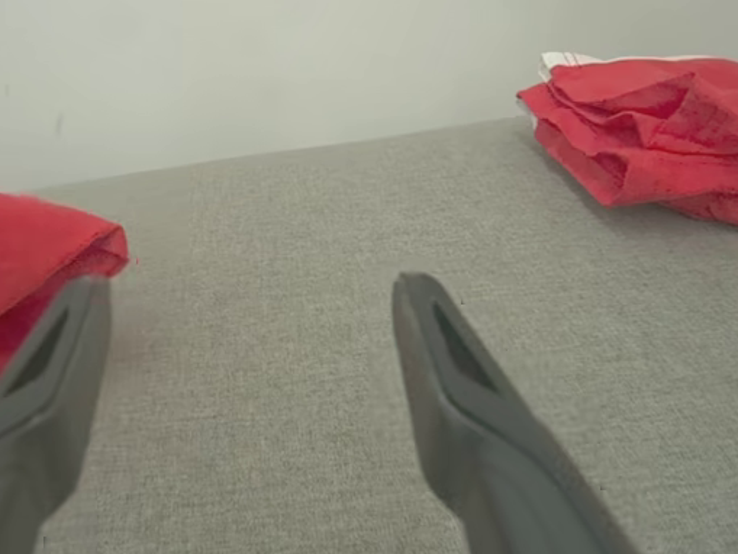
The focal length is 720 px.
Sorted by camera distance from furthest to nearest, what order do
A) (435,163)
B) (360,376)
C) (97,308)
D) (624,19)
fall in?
(624,19) → (435,163) → (360,376) → (97,308)

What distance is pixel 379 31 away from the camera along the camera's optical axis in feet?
1.899

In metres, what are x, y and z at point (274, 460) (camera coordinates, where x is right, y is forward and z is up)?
(-0.030, 0.224, -0.059)

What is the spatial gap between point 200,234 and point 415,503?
0.627 ft

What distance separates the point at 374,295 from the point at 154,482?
12.0cm

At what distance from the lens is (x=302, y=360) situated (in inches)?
10.33

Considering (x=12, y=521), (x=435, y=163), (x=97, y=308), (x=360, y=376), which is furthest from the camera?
(x=435, y=163)

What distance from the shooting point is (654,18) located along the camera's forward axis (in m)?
0.612

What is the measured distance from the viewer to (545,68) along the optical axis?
0.425 m

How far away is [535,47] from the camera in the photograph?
60.7 centimetres

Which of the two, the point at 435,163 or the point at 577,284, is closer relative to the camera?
the point at 577,284

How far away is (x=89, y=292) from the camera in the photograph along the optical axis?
100 mm

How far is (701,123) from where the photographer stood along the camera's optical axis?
0.312 m

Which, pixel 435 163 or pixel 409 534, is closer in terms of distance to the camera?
pixel 409 534

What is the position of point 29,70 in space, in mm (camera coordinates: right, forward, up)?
(-274, 542, 169)

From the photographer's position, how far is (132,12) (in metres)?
0.537

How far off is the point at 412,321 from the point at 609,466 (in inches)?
5.66

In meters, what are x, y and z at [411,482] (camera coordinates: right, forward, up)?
(0.013, 0.217, -0.062)

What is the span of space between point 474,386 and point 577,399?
0.165 m

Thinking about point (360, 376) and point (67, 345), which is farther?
point (360, 376)

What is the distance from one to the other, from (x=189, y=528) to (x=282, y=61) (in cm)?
45.1

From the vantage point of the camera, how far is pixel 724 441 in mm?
230

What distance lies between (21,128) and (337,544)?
0.502 metres
